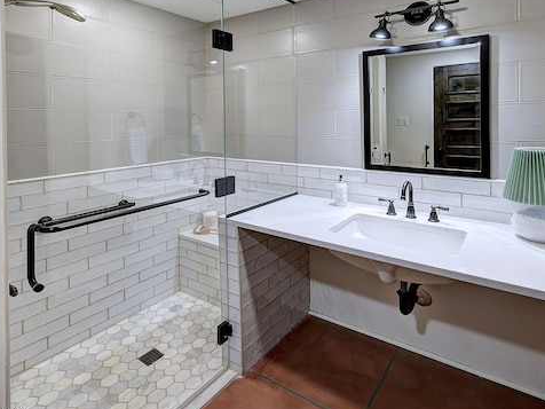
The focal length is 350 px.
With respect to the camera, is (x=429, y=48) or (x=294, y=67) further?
(x=294, y=67)

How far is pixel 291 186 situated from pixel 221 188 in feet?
1.77

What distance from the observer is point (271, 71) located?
2269mm

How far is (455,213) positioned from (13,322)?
2.40 metres

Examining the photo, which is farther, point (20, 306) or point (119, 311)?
point (119, 311)

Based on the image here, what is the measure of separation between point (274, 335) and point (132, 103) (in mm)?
1740

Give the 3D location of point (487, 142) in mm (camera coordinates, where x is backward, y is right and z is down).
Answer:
(-1630, 1056, -304)

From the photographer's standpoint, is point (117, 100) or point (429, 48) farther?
point (117, 100)

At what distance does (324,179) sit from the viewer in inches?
88.3

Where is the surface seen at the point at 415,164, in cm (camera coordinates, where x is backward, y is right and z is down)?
(-187, 79, -22)

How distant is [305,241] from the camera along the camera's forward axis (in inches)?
62.4

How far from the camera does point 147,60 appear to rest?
2348mm

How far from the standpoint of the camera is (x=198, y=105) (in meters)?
2.53

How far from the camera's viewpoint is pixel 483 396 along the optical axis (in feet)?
5.55

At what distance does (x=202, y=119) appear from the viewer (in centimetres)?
254

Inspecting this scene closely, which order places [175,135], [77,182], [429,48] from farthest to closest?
[175,135]
[77,182]
[429,48]

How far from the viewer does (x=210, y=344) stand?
7.14ft

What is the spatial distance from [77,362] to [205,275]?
0.87m

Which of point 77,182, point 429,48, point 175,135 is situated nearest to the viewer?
point 429,48

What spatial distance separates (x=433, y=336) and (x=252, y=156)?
1.52 m

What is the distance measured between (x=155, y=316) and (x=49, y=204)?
1017 millimetres

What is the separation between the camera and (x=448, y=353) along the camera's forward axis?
1.91 metres

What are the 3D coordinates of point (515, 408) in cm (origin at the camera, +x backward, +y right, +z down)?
(-161, 116, 97)
